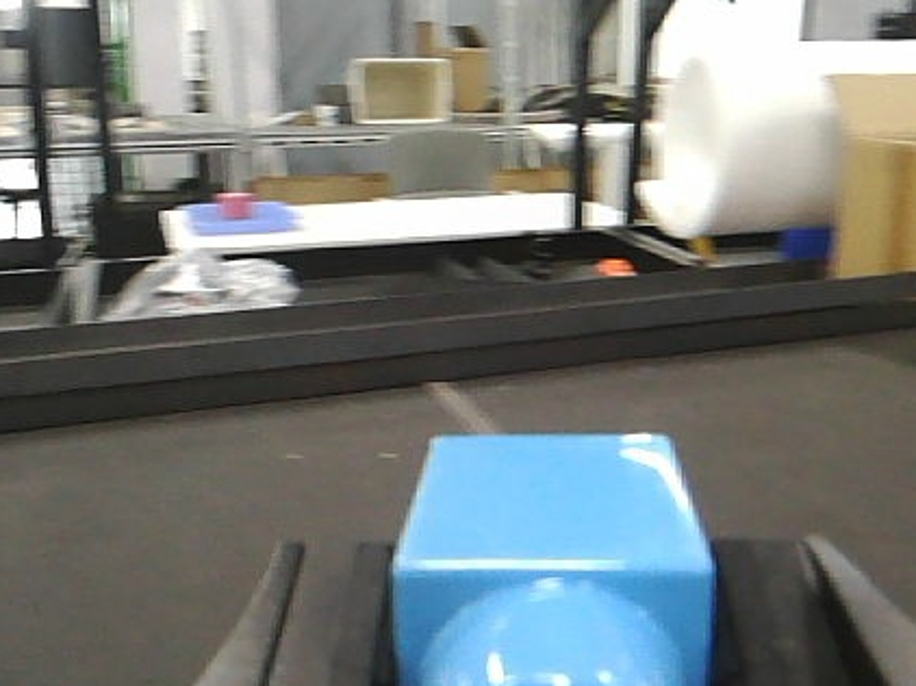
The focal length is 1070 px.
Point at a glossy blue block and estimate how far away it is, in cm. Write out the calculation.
Pixel: (554, 574)
Edge pixels: (401, 660), (709, 657)
Size in the image = sqrt((709 - 401)^2 + (660 - 657)^2) = 308 px
Physical size: about 2.8 cm
Distance = focal length * physical size / size in the image = 1070 * 2.8 / 308 = 9.7 cm
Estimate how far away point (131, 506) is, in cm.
94.4
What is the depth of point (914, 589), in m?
0.86
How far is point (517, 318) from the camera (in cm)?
128.8
